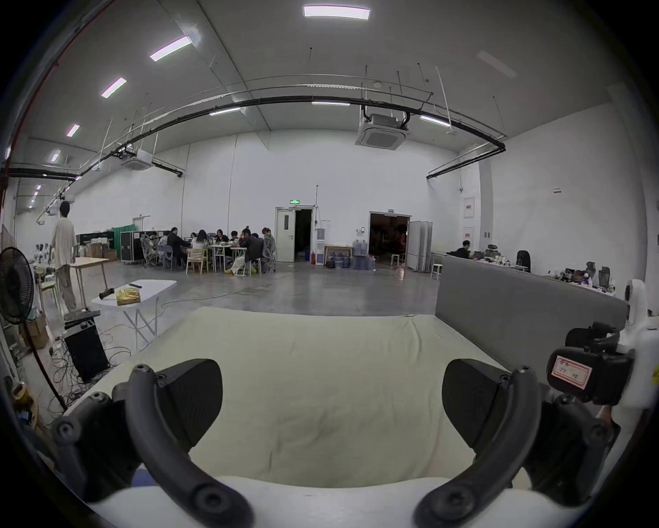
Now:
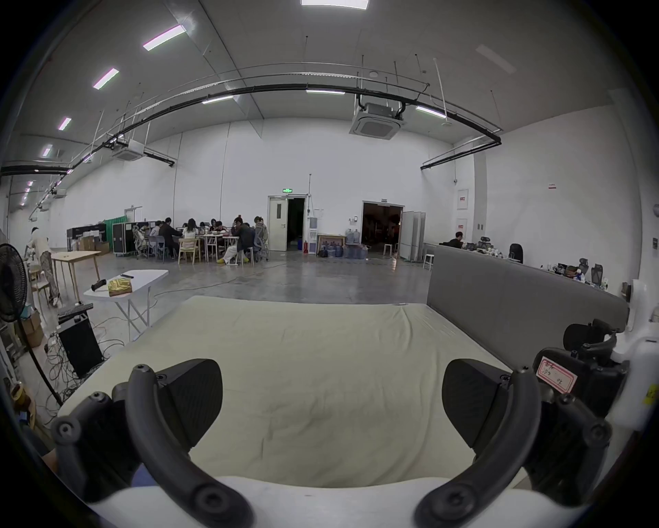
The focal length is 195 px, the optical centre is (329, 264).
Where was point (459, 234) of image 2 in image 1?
[466, 243]
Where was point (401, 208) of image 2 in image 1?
[407, 218]
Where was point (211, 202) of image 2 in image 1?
[219, 213]
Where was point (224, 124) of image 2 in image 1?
[231, 136]
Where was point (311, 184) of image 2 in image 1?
[318, 195]
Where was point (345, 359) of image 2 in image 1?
[353, 371]
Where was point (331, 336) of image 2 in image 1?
[339, 348]
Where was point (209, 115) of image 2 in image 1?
[217, 127]
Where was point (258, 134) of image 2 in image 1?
[265, 146]
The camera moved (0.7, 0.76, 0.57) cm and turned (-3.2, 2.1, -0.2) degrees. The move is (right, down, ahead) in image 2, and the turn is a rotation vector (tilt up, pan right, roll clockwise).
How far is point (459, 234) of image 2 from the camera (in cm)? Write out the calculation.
Match in image 1: (466, 243)
Lens distortion: too large to triangulate
Estimated depth ≈ 442.0 cm
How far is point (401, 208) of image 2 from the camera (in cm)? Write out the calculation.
Match in image 1: (407, 218)
Lens distortion: small
With the camera's turn undone = (407, 218) rotated by (3.2, -2.1, 0.2) degrees = (400, 207)
Shift in x = 400 − 401 = -1 px, too small to triangulate
Estimated depth ≈ 729.4 cm
